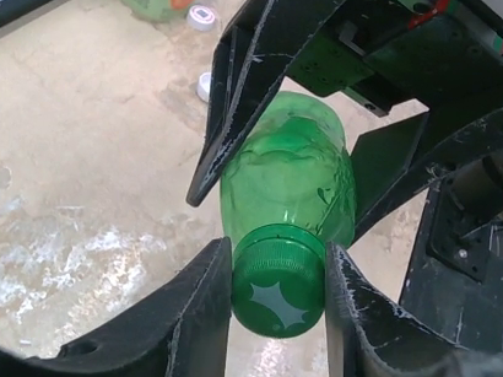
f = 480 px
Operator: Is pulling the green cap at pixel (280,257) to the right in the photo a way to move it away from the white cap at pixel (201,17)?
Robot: Yes.
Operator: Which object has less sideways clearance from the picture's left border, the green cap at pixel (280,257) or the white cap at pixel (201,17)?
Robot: The white cap.
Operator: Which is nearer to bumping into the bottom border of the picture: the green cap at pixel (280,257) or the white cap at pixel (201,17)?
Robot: The green cap.
